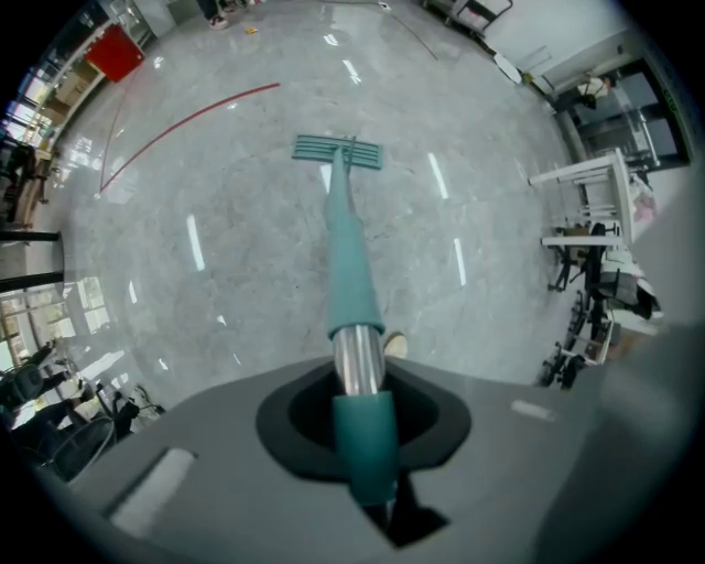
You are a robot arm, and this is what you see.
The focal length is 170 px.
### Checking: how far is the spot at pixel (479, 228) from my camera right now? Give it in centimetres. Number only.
69.2

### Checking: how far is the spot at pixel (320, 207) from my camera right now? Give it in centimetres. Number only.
53.2

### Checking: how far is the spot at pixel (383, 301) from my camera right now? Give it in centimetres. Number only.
62.4

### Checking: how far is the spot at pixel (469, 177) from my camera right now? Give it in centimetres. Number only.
64.9

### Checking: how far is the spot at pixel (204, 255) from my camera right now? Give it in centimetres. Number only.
46.3

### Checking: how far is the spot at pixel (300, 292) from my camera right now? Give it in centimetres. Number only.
55.4

